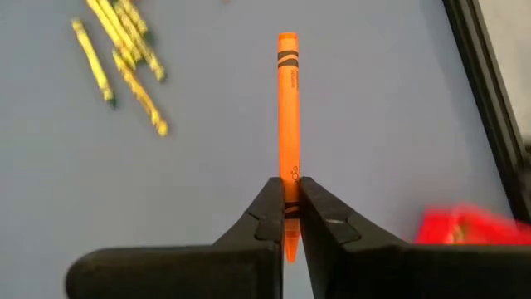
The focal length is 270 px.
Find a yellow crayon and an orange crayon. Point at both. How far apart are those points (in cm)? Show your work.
Yellow crayon: pixel (159, 123), depth: about 26.5 cm
Orange crayon: pixel (288, 41), depth: about 10.3 cm
Offset in the image plane: about 11.3 cm
Depth offset = 26.5 - 10.3 = 16.2 cm
Distance = sqrt(offset in the image plane^2 + depth offset^2) = sqrt(11.3^2 + 16.2^2) = 19.8 cm
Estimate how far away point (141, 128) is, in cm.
27.0
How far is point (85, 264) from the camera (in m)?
0.035
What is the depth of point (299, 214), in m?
0.098
